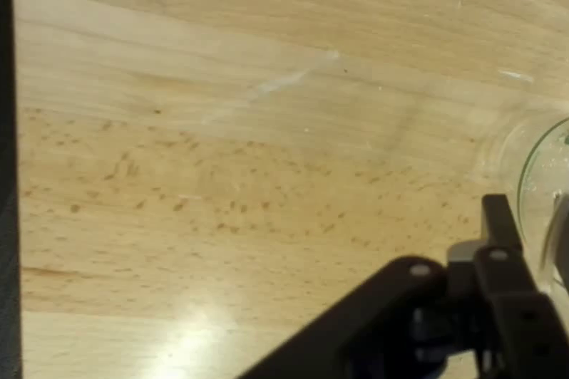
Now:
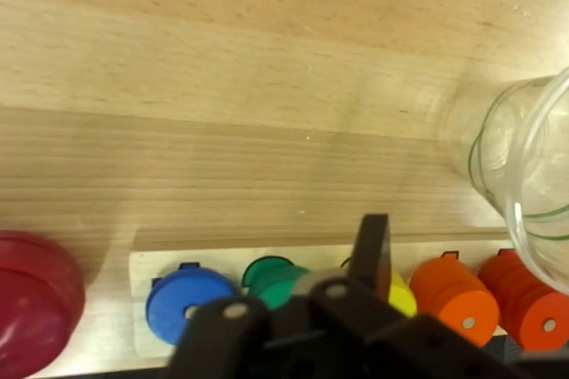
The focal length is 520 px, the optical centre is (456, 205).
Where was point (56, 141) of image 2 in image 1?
out of view
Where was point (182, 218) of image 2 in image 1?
out of view
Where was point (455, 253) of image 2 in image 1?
out of view
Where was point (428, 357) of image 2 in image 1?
on the gripper
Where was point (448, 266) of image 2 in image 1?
out of view
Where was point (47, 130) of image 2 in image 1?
out of view
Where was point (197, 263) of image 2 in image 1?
out of view
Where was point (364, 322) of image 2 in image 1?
on the gripper
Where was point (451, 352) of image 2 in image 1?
on the gripper
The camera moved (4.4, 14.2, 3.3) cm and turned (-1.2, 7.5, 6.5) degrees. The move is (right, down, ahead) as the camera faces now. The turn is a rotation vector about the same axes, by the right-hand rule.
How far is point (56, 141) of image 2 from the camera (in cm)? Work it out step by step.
Match in image 1: out of view, so can't triangulate
Estimated depth ≈ 21.4 cm
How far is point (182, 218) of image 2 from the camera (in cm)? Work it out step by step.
Match in image 1: out of view, so can't triangulate
Estimated depth ≈ 24.2 cm
